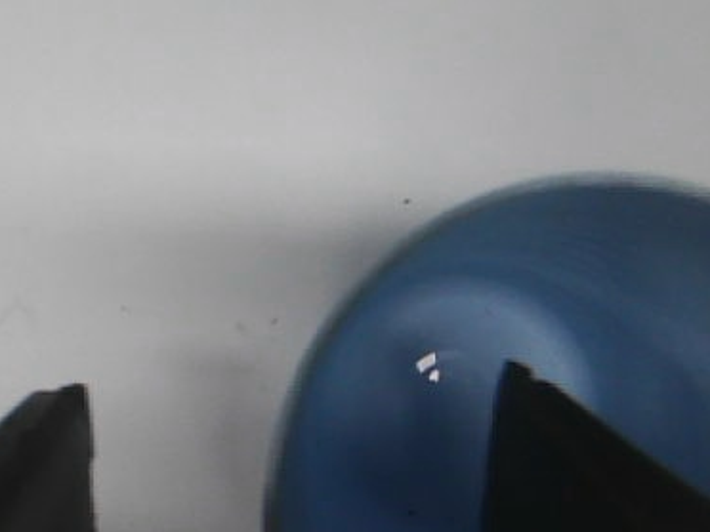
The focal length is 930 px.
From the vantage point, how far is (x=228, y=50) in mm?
183

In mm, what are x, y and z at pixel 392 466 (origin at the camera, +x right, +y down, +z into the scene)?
(7, 38, 182)

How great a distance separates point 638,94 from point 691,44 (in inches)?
0.58

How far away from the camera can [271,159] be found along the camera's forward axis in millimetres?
184

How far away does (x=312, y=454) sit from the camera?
181mm

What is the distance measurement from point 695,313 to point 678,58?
0.051 meters

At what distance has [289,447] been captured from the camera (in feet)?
0.596

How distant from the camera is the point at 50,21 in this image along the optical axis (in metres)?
0.179

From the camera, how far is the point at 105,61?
180 millimetres

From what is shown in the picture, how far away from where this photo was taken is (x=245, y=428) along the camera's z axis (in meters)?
0.182

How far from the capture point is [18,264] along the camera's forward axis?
0.178 metres

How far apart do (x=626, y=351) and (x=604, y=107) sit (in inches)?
1.91

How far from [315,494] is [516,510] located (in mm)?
70

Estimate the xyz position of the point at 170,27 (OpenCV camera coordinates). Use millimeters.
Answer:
(-36, -47, 182)

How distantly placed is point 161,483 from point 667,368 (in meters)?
0.100

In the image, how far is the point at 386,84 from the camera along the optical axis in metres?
0.186

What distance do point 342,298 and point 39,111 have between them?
0.070 m

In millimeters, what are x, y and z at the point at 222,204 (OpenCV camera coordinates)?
(-26, -12, 183)
